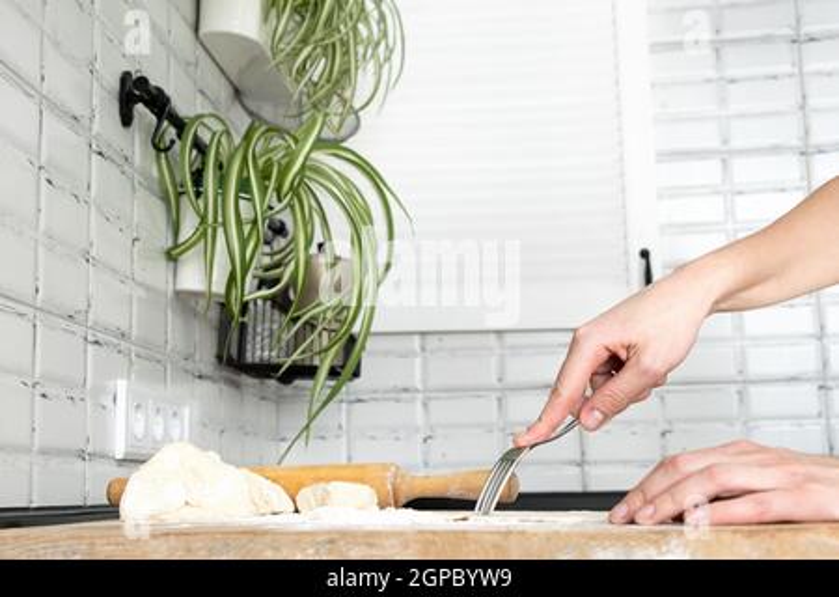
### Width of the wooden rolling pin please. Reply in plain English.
Looks like 0.04 metres.

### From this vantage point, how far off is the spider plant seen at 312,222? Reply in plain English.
Somewhere near 2.19 metres.

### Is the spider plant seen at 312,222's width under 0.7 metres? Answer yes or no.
Yes.

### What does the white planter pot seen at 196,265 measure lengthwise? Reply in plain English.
About 0.12 metres, I think.

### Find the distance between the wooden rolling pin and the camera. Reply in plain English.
1.81 metres, roughly.

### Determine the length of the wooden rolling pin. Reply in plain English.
About 0.40 metres, I think.

